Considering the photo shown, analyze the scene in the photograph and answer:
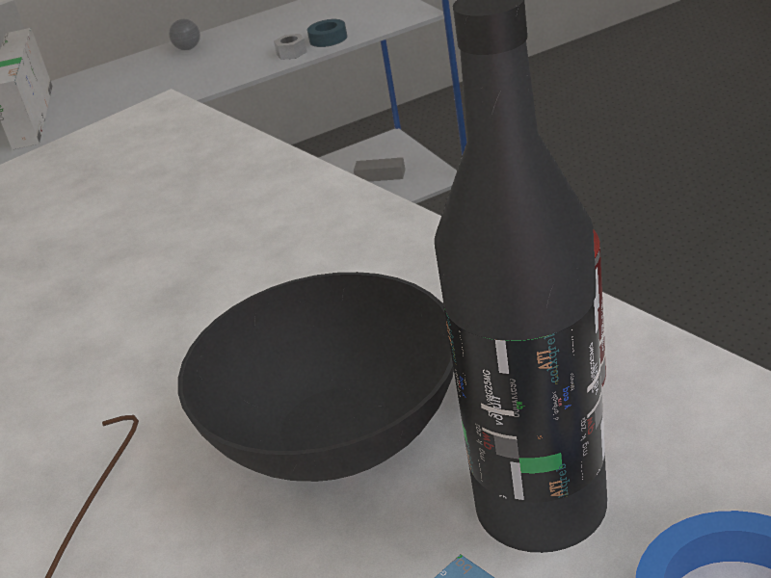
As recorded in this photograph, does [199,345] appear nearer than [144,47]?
Yes

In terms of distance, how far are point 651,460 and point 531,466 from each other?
11.5 centimetres

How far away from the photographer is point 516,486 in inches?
21.74

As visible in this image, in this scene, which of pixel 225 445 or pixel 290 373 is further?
pixel 290 373

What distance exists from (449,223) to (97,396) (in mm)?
374

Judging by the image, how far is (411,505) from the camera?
0.623 m

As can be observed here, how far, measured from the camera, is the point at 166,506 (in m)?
0.655

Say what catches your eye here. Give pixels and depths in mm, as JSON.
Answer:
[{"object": "bottle", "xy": [520, 303], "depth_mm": 481}]

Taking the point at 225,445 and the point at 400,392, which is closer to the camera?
the point at 225,445

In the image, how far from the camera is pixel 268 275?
2.792ft

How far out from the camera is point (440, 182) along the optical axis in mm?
1650

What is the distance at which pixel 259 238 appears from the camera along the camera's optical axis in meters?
0.901

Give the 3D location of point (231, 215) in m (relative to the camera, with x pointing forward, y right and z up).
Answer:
(0.942, -0.138, 0.066)

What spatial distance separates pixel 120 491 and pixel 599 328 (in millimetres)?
320

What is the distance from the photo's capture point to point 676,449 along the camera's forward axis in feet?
2.053

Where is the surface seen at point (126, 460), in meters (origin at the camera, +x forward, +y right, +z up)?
(0.695, -0.171, -0.114)

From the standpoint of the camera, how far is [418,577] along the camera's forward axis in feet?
1.897

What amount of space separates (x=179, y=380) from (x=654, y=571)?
0.994 ft
